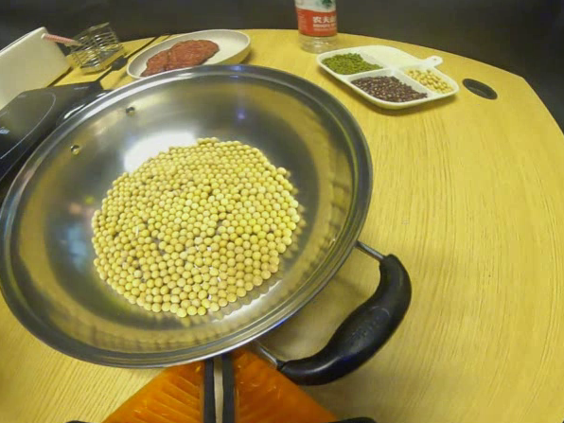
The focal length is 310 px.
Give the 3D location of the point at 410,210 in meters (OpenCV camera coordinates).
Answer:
(0.106, -0.002, 0.233)

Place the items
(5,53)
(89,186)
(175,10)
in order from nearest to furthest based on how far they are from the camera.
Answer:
(89,186)
(5,53)
(175,10)

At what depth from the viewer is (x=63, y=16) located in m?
0.481

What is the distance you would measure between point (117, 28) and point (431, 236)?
788mm

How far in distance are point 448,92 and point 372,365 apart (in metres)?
0.348

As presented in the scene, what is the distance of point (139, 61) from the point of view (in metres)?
0.422

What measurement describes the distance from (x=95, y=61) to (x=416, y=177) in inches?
23.24

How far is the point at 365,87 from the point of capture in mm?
318

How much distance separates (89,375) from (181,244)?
0.132 m

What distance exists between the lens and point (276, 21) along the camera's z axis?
19.05 inches

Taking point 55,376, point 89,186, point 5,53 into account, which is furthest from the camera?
point 5,53

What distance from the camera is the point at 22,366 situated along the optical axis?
14.7cm

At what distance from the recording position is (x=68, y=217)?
0.194 metres

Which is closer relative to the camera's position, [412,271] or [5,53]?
[412,271]

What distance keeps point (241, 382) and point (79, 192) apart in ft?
0.685

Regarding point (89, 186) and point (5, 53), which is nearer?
point (89, 186)

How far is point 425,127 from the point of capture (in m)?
0.295

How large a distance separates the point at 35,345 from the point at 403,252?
30.2 cm

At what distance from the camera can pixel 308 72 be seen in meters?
0.378

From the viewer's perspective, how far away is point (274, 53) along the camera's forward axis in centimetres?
42.5

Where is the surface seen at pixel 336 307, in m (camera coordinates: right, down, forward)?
(0.038, 0.069, 0.188)

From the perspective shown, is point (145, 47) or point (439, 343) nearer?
point (439, 343)

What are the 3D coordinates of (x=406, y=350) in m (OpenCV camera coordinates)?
(0.086, 0.097, 0.166)
